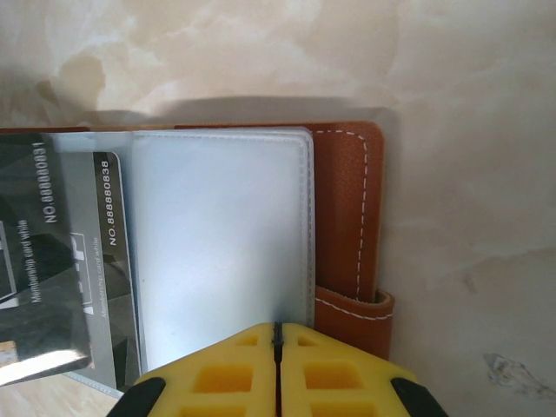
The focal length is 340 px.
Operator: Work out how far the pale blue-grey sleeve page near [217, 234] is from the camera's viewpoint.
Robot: 9.1 centimetres
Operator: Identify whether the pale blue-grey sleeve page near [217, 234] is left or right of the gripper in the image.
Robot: left
